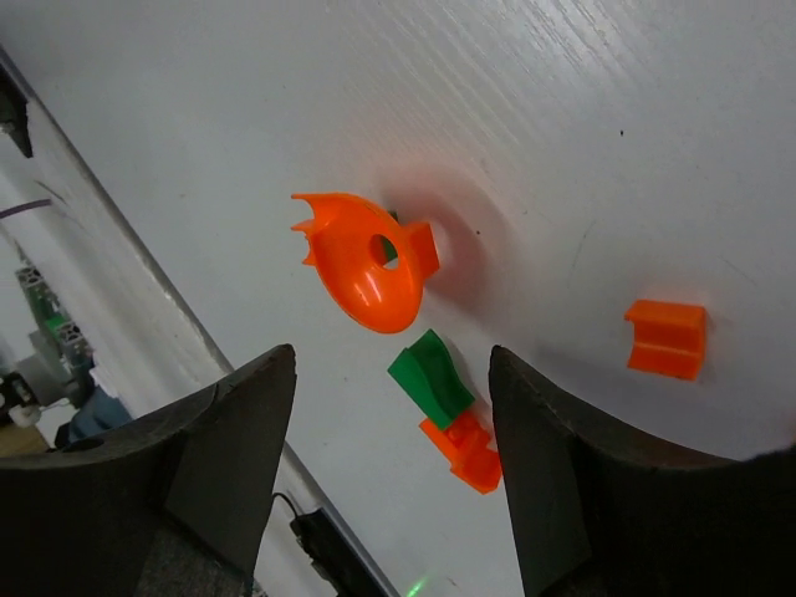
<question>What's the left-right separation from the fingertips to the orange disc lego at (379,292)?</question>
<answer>About 0.004 m to the left.</answer>
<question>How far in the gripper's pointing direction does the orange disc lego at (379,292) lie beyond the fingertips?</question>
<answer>Estimated 0.021 m.</answer>
